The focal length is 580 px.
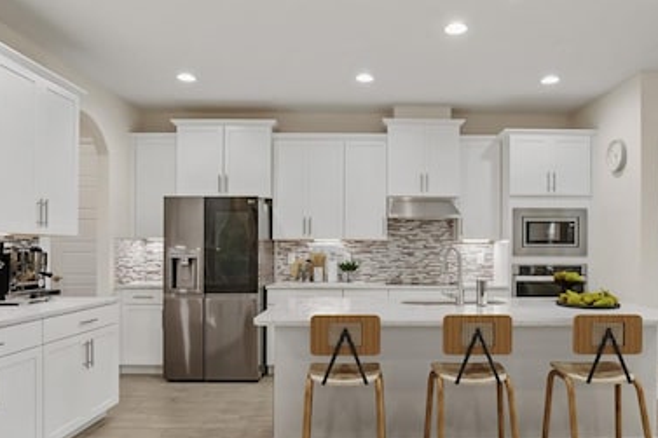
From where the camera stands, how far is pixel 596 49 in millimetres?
4639

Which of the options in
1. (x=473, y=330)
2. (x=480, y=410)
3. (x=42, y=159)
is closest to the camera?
(x=473, y=330)

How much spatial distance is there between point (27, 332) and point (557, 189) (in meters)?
5.12

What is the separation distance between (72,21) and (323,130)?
3194mm

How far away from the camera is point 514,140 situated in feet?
20.6

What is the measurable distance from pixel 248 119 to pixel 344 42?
252 centimetres

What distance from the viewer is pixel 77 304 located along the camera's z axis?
4.17 metres

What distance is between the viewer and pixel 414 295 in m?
6.00

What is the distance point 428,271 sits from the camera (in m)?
6.78

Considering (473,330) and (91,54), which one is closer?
(473,330)

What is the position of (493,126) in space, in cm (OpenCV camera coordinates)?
(197, -110, 694)

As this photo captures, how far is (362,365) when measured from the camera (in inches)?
123

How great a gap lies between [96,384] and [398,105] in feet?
13.6

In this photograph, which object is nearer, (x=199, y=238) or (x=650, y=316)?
(x=650, y=316)

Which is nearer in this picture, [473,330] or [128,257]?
[473,330]

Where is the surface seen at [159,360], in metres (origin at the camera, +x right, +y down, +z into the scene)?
(-1.79, 1.52, 6.29)

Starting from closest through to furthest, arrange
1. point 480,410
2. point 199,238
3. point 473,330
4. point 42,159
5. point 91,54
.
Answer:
point 473,330
point 480,410
point 42,159
point 91,54
point 199,238

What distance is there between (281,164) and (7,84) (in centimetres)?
313

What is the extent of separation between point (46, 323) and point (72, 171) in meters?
1.50

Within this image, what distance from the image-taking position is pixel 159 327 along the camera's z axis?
20.7 ft

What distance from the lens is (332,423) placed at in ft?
11.7

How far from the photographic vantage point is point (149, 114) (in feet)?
23.5

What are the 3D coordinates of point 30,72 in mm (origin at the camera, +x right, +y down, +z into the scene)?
(-1990, -973, 4153)
